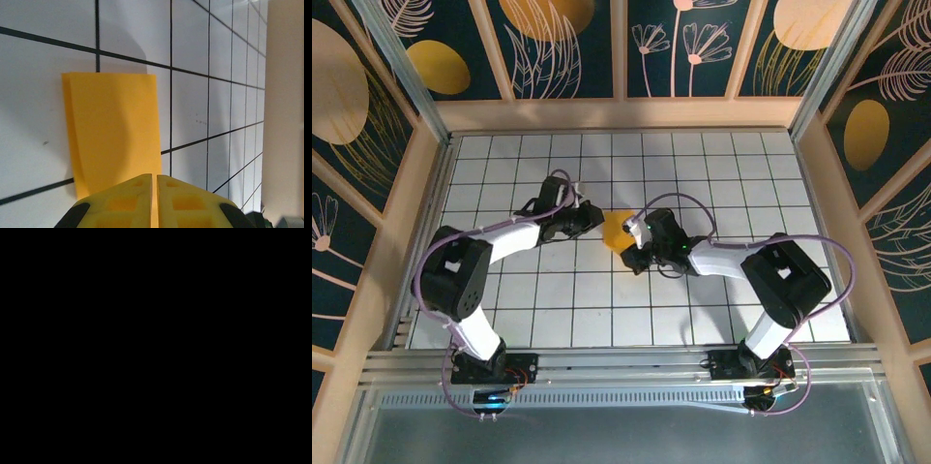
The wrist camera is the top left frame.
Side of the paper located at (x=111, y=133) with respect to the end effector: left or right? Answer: Left.
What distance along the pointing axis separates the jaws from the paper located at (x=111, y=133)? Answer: The paper located at (x=111, y=133): 0.071m.
